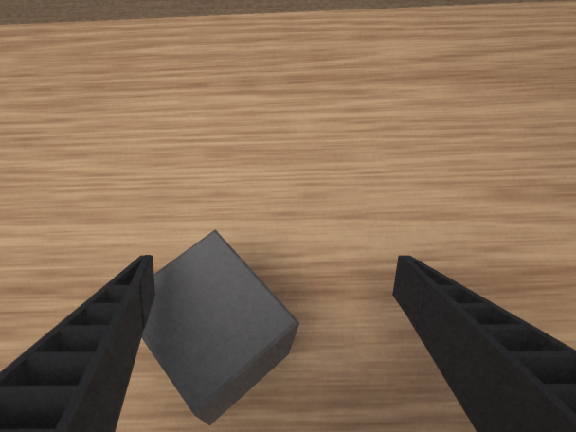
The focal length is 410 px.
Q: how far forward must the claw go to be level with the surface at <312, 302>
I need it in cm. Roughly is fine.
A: 5 cm ahead.
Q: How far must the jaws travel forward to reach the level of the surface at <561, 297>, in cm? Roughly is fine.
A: 5 cm ahead.
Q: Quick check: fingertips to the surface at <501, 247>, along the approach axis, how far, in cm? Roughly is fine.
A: About 7 cm.
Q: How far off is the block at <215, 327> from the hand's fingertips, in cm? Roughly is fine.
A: About 3 cm from the block at <215, 327>.
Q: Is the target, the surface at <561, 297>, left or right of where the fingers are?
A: Right.
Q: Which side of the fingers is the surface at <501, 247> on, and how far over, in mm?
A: 128 mm right, roughly.
